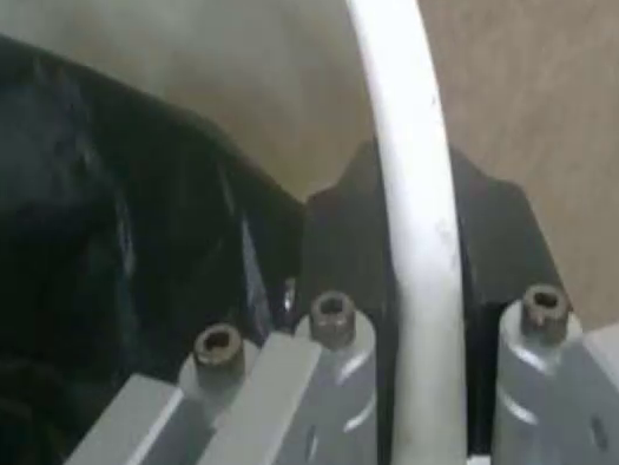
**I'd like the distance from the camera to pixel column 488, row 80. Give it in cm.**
43.7 cm

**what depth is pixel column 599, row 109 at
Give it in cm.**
41.5 cm

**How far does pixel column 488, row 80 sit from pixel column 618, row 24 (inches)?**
4.2 in

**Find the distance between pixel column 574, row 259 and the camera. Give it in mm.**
396 mm

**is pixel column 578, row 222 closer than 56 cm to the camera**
yes

